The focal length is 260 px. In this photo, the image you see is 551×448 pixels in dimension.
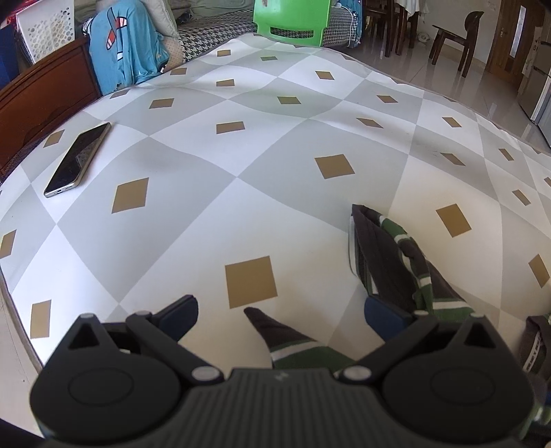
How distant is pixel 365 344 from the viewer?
0.193 m

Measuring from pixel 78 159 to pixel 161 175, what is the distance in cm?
17.2

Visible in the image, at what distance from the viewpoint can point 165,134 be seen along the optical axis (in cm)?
33.6

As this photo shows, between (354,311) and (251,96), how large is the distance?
45.6 centimetres

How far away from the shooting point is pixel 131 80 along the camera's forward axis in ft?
1.613

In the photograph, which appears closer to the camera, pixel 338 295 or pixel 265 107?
pixel 338 295

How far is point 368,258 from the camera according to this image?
0.219m

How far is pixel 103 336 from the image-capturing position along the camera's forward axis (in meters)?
0.067

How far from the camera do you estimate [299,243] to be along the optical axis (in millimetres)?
253

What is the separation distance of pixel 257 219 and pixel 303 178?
8.3cm

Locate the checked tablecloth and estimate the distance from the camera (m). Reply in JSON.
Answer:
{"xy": [276, 138], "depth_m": 0.344}

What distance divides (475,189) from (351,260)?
25.7cm

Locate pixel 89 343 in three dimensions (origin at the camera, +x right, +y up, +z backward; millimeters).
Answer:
(-73, -40, -71)

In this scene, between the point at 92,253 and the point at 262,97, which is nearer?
the point at 92,253

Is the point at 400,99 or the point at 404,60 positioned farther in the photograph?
the point at 404,60

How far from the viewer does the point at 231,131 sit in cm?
35.5

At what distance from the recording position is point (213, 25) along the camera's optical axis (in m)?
0.641

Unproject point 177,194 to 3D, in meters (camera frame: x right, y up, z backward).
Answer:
(-0.116, 0.049, -0.268)
